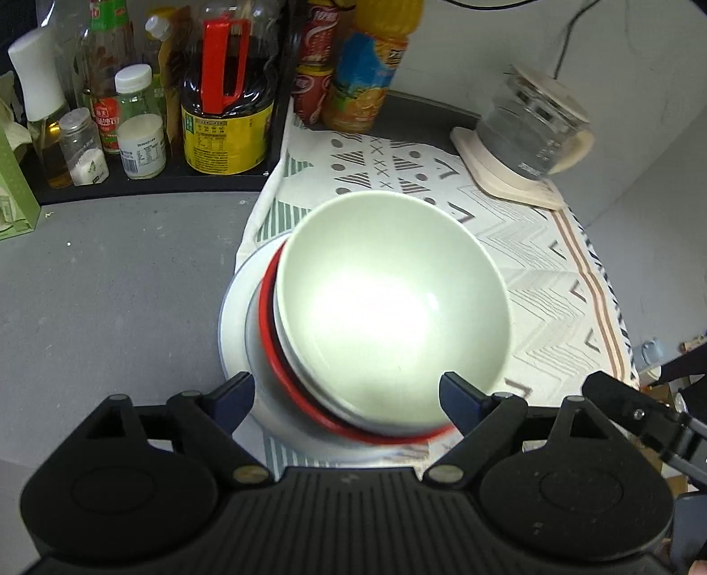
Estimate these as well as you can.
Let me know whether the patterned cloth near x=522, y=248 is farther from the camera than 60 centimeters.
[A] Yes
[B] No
[B] No
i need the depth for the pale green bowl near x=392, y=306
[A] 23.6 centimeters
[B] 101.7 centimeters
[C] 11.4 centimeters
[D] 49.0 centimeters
[A] 23.6 centimeters
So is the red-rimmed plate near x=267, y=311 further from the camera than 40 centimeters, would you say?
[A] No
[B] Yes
[A] No
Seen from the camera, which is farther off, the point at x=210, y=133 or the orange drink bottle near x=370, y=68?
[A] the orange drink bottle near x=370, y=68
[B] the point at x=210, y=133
[A] the orange drink bottle near x=370, y=68
